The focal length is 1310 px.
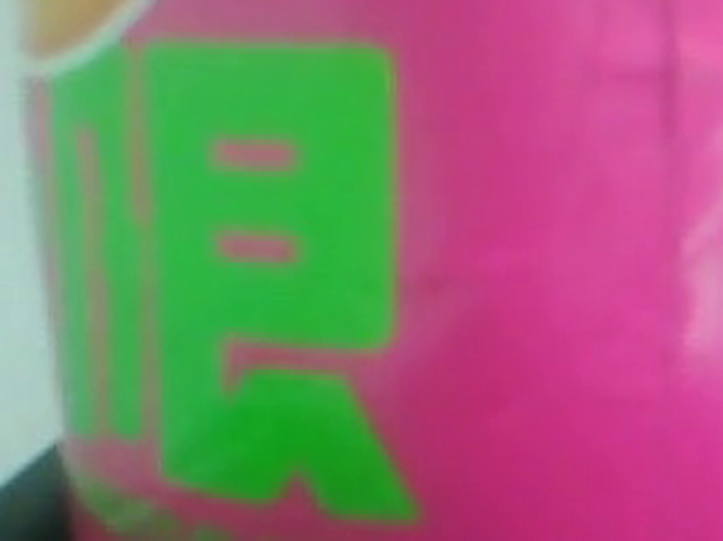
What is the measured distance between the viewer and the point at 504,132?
0.232ft

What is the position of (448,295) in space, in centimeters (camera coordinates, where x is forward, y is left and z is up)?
(7.2, -0.5, -0.1)

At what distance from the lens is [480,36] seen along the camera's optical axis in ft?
0.23

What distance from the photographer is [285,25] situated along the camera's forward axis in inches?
2.86

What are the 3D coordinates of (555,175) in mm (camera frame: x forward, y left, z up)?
(71, -11, 5)

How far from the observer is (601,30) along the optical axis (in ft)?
0.23

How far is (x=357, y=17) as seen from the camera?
0.07 metres

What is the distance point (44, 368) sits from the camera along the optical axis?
207 millimetres

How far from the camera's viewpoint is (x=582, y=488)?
0.242ft

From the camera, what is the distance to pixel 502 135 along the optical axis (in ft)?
0.23

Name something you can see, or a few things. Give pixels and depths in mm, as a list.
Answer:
- pink chip tube [534, 220]: 71 mm
